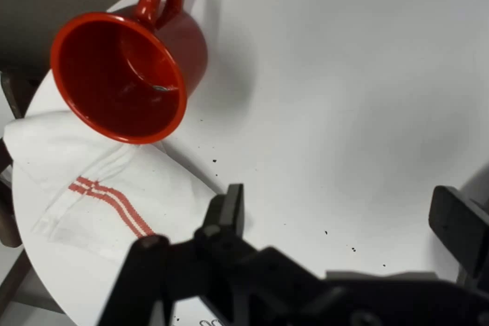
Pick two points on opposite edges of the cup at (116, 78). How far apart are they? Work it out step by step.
Actual size ≈ 11.0 cm
Opposite edges: (63, 99), (205, 44)
Size in the image = sqrt((205 - 63)^2 + (99 - 44)^2) = 152 px
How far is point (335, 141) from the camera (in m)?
0.318
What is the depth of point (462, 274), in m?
0.373
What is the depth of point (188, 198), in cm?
35.3
